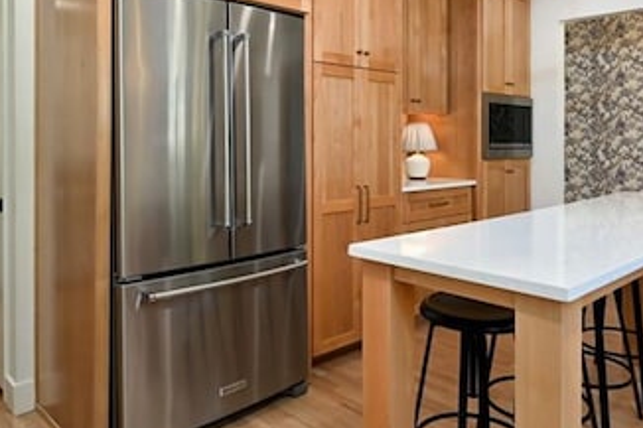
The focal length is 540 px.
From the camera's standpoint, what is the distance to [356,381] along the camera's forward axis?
2995mm

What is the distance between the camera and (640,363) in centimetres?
257

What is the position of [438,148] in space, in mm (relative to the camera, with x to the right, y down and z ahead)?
(988, -561, 4447)

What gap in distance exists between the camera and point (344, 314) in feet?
10.4

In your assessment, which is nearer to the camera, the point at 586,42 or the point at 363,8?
the point at 363,8

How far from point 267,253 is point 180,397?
0.69 metres

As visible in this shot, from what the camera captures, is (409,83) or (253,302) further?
(409,83)

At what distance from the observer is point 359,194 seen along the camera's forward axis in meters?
3.16

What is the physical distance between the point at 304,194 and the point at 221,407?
1.03 meters

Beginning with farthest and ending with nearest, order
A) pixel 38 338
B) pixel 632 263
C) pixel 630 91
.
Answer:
1. pixel 630 91
2. pixel 38 338
3. pixel 632 263

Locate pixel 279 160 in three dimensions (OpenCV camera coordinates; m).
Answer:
(-0.20, -0.27, 2.58)

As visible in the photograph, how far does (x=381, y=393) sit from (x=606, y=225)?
3.65 feet

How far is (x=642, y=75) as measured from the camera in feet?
15.4

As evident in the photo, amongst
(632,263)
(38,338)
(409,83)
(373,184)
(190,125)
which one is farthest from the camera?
(409,83)

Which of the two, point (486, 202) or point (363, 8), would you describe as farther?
point (486, 202)

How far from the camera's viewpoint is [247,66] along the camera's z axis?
7.80ft

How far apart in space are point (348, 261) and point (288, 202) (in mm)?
684

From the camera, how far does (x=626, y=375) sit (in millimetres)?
2926

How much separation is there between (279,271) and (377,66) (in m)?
1.42

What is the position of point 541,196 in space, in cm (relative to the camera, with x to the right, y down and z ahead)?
(200, -18, 486)

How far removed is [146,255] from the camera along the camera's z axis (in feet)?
7.15

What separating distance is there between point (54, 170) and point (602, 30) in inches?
191

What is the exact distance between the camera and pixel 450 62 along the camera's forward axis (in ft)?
13.8
